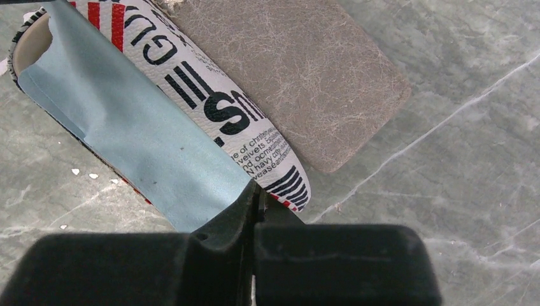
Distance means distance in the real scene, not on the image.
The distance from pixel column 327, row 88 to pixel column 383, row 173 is 7.4 centimeters.
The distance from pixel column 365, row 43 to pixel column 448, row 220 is 13.0 centimeters.
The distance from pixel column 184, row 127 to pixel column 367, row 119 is 9.6 centimeters.
